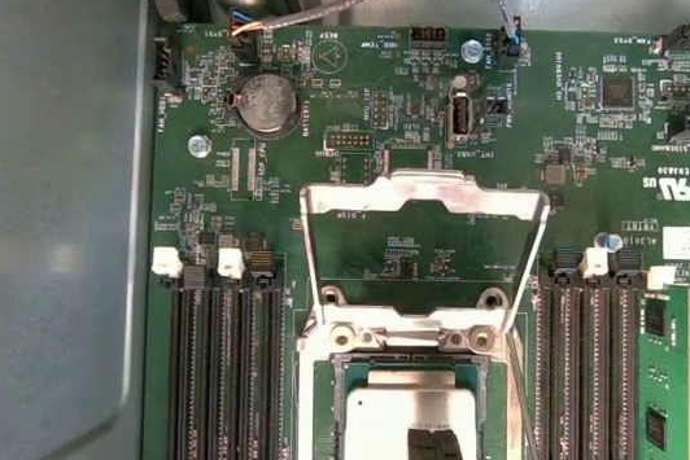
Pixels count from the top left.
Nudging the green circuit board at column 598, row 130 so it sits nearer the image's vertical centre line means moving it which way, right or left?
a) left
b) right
a
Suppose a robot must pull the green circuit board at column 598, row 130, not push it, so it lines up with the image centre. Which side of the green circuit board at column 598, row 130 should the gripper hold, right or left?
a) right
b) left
b
